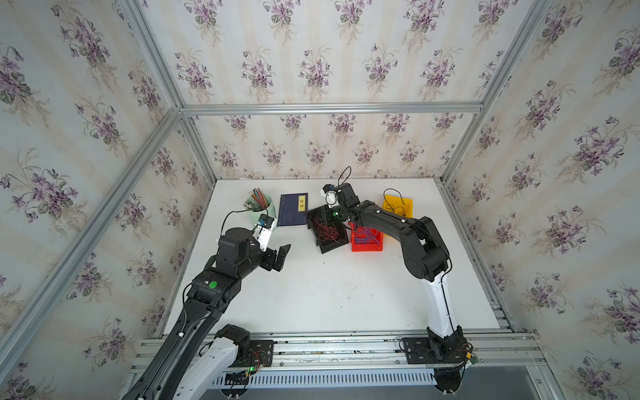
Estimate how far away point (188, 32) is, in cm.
78.7
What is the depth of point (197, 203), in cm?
112.2
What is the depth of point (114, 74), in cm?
67.8
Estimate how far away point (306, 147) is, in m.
1.148
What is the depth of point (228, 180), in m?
1.252
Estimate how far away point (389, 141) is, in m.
1.127
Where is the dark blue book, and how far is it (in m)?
(293, 208), 1.095 m
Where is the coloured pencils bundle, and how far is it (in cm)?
(257, 200), 97.7 cm
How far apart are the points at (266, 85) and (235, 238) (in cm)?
66.2
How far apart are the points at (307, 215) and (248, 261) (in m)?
0.438
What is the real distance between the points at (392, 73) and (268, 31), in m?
0.457
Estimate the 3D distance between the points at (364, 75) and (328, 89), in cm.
14.3
